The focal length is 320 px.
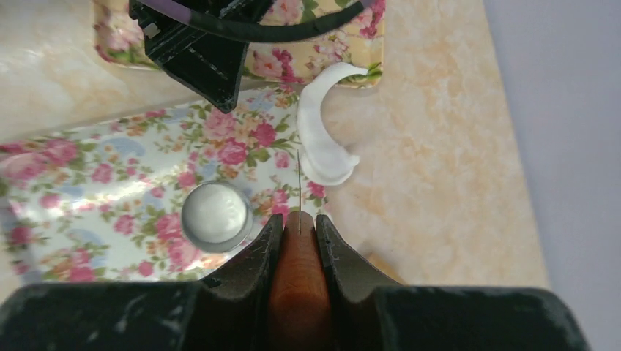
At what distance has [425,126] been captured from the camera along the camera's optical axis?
1.354ft

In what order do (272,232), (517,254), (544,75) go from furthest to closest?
(517,254), (544,75), (272,232)

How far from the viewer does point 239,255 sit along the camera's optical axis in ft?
0.309

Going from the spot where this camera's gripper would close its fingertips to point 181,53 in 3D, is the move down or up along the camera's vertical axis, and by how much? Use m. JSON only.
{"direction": "up", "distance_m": 0.101}

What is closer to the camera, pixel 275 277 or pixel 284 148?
pixel 275 277

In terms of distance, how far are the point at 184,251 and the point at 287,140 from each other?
16.2 centimetres

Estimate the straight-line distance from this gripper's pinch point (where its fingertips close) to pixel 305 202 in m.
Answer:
0.219

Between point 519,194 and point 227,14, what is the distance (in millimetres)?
474

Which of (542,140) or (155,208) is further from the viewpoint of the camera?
(542,140)

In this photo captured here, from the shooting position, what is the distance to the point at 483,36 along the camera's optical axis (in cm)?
43.1

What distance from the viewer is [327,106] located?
0.372 m

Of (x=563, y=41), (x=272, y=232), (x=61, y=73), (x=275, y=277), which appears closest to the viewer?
(x=275, y=277)

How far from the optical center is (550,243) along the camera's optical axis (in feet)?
1.563

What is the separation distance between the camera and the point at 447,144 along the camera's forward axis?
0.425m

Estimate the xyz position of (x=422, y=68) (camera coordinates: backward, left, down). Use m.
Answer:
(-0.406, -0.143, -0.141)

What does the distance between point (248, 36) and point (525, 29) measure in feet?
1.281

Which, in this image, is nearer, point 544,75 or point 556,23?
point 556,23

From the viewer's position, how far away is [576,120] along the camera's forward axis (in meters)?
0.379

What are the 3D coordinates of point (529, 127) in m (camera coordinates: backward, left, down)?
(-0.440, -0.307, -0.071)

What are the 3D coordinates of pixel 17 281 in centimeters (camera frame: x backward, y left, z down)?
(-28.6, 26.8, 9.5)

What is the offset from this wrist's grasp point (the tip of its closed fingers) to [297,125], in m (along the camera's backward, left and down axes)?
(-0.194, 0.010, -0.077)

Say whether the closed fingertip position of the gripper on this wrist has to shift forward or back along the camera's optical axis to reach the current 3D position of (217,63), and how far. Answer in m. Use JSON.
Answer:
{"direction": "forward", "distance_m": 0.074}

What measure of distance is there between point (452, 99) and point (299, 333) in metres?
0.423

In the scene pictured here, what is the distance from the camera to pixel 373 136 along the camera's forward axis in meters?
0.392

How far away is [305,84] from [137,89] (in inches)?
6.80

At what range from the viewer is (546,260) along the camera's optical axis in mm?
494

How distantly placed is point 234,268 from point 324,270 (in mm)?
24
